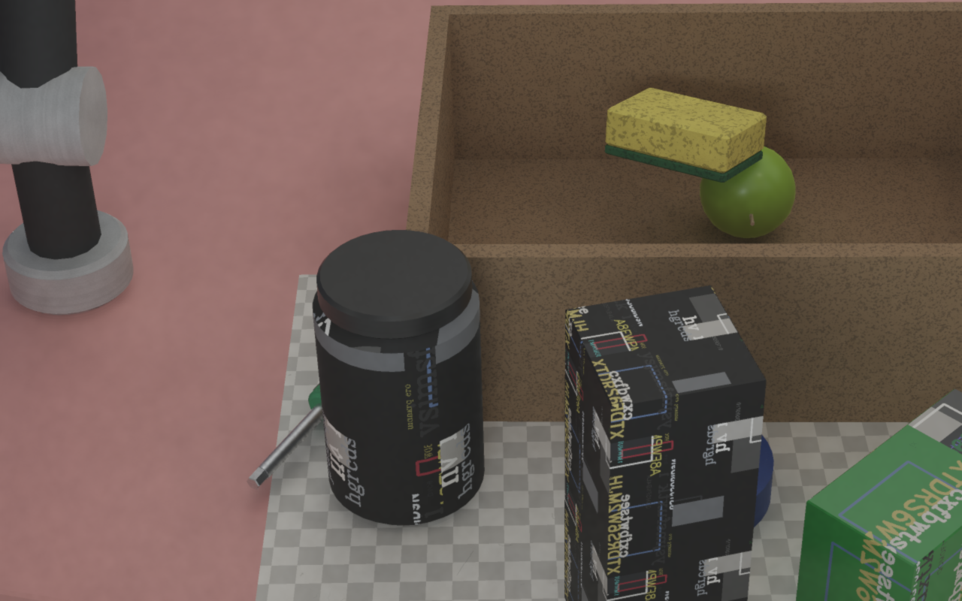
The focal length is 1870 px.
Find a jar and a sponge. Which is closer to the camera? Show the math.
Jar: at (400, 376), depth ≈ 97.5 cm
Sponge: at (685, 134), depth ≈ 117.9 cm
Compare the depths: 97.5 < 117.9
Closer: jar
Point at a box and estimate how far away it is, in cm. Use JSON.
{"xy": [660, 450], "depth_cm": 84.8}
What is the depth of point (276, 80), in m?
1.451
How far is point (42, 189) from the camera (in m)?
1.170
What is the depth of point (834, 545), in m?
0.941
